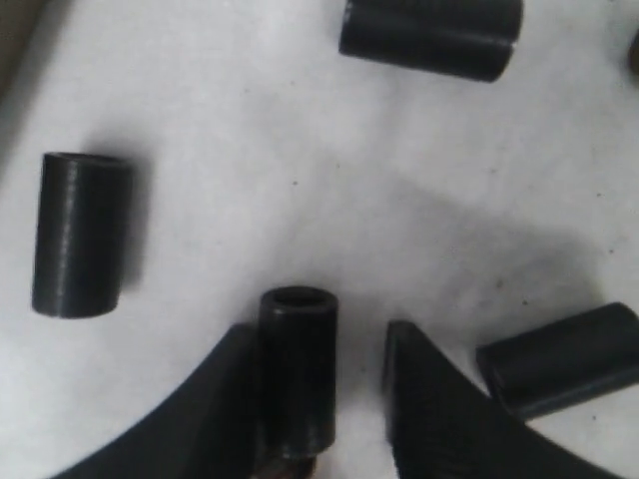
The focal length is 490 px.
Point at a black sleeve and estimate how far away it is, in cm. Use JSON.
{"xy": [298, 372], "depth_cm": 10.4}
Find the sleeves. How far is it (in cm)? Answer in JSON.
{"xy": [82, 234], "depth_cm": 10.0}
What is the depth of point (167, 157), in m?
0.115
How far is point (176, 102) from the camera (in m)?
0.113
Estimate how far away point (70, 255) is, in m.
0.098
